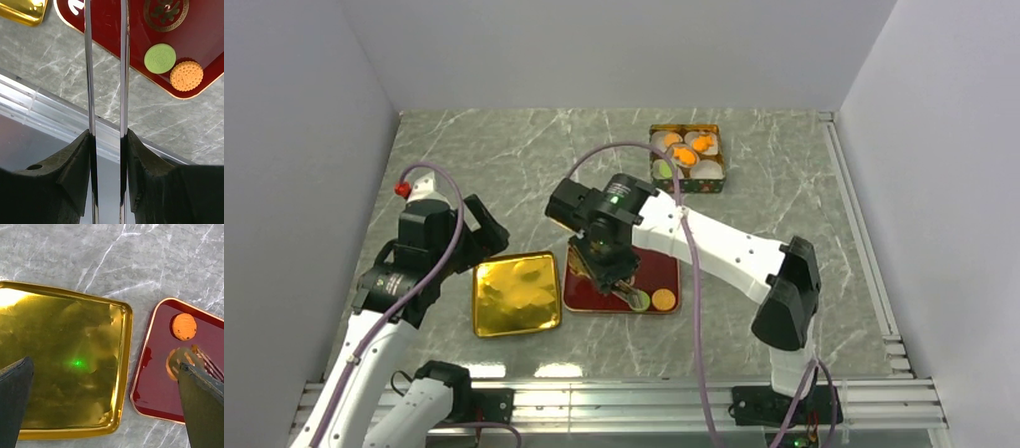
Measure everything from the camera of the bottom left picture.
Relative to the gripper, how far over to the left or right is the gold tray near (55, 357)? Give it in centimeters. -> left by 6.8
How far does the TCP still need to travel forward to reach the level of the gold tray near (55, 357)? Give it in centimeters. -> 10.4
